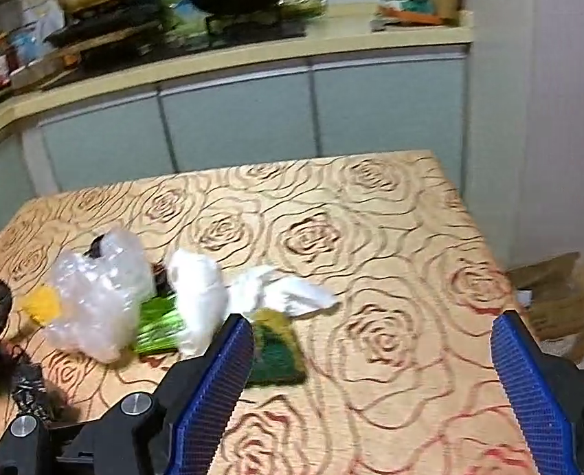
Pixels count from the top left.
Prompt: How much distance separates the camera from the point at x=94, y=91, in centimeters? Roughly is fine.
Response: Close to 91 cm.

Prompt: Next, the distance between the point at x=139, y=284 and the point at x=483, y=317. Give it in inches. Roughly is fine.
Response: Around 10 in.

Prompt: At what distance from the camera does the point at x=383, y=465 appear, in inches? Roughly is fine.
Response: It's roughly 8 in from the lens.

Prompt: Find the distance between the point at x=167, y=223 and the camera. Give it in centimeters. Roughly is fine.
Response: Depth: 48 cm.

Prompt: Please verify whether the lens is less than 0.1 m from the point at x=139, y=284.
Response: no

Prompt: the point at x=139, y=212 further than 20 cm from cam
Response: yes

